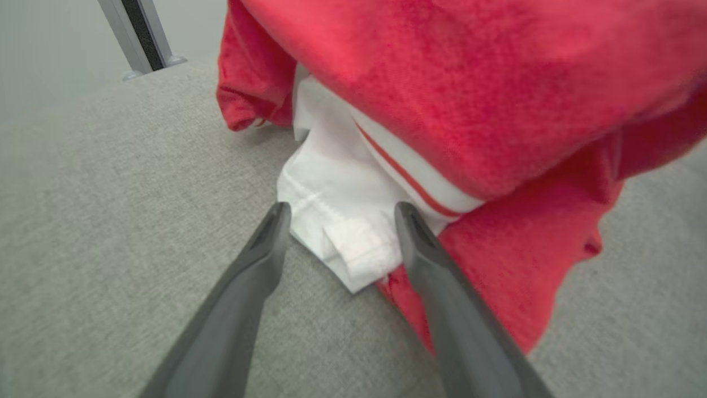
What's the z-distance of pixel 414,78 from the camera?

7.3 centimeters

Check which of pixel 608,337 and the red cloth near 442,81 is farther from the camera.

Pixel 608,337

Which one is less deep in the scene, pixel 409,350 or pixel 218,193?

Pixel 409,350

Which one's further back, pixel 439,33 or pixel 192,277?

Pixel 192,277

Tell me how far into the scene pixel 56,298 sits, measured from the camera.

9.7 centimeters

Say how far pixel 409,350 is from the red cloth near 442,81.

8.7 centimeters

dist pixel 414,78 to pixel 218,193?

10.7 centimeters

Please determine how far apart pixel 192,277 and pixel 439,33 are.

11.7 centimeters

